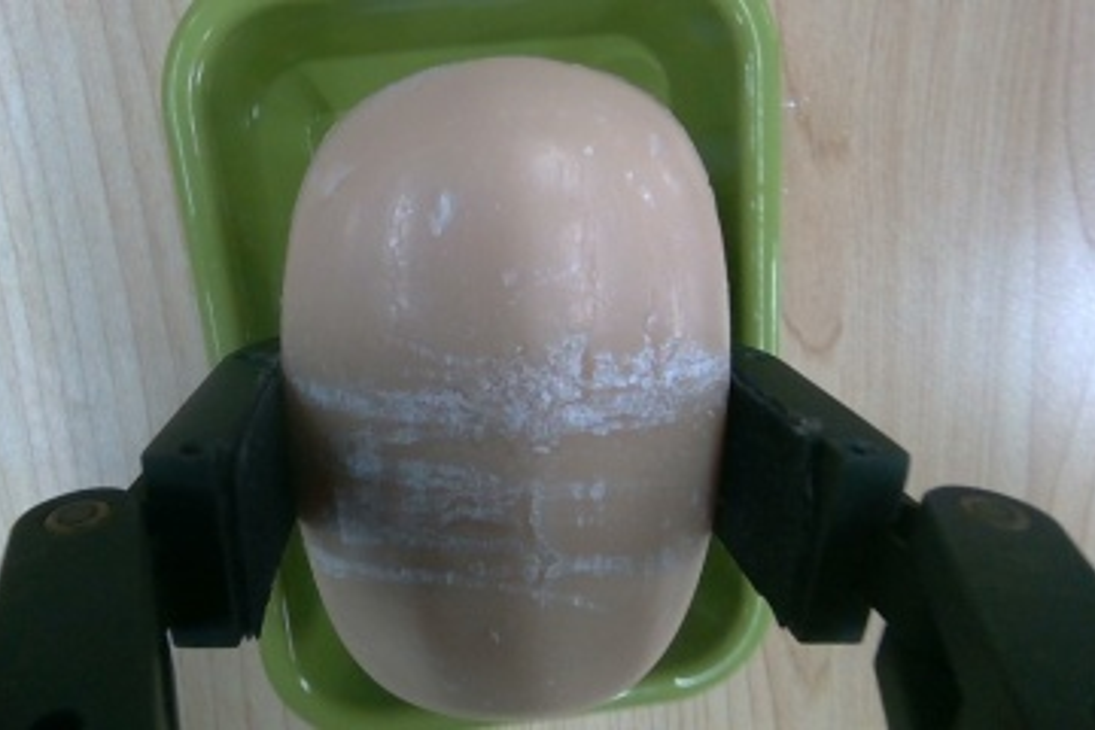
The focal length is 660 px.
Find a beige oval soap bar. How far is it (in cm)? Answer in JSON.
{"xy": [506, 314], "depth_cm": 6.4}
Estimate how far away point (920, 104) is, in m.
0.135
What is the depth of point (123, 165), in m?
0.127
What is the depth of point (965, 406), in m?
0.148
